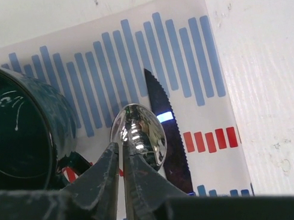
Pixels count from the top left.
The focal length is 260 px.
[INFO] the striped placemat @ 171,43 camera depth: 8.0 inches
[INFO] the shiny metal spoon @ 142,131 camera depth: 6.6 inches
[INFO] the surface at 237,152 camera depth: 8.4 inches
